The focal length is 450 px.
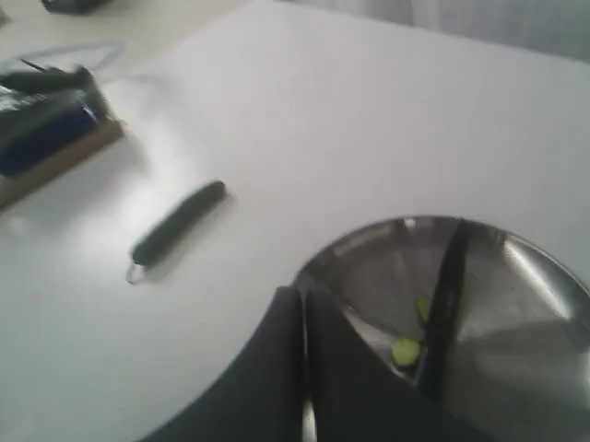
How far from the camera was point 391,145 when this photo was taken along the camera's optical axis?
1.864 ft

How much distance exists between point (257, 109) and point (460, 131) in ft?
1.035

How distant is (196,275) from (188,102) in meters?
0.411

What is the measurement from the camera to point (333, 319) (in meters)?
0.093

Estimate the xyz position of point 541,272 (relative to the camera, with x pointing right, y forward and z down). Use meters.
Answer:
(0.206, 0.382, 0.058)

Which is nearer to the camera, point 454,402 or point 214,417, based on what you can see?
point 214,417

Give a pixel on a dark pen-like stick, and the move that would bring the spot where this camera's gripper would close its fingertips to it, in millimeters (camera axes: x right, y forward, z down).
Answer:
[178,230], offset (-138, 424, 2)

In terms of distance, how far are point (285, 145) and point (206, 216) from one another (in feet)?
0.504

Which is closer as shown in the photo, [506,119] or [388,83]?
[506,119]

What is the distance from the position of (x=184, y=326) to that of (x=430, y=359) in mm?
230

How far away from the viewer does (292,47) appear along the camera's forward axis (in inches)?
34.02

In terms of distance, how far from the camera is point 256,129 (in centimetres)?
67.6

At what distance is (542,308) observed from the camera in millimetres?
365

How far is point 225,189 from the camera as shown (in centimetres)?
58.8

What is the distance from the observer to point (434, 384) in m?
0.345

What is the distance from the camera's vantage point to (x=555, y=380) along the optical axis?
327 mm

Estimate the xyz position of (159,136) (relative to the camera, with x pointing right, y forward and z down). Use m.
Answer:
(-0.217, 0.735, -0.106)

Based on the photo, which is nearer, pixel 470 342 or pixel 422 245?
pixel 470 342
